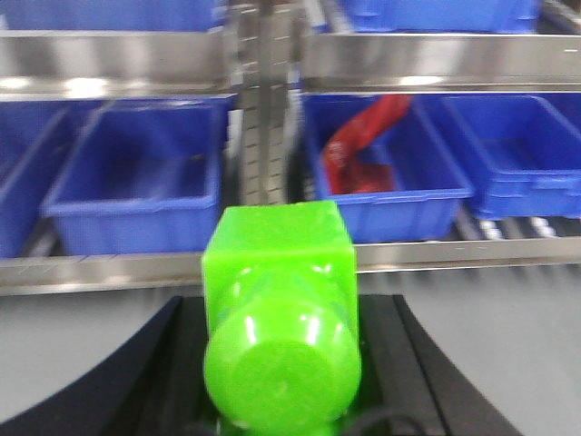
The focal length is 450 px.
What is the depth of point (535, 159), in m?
1.406
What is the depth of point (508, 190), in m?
1.070
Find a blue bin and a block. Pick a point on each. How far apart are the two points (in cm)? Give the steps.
Blue bin: pixel (398, 214), depth ≈ 99.3 cm
Block: pixel (276, 272), depth ≈ 9.5 cm
Difference in the image plane ≈ 26.5 cm
Depth difference = 99.3 − 9.5 = 89.8 cm
Distance = √(difference in the image plane² + depth difference²) = √(26.5² + 89.8²) = 93.6 cm
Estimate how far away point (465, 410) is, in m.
0.074
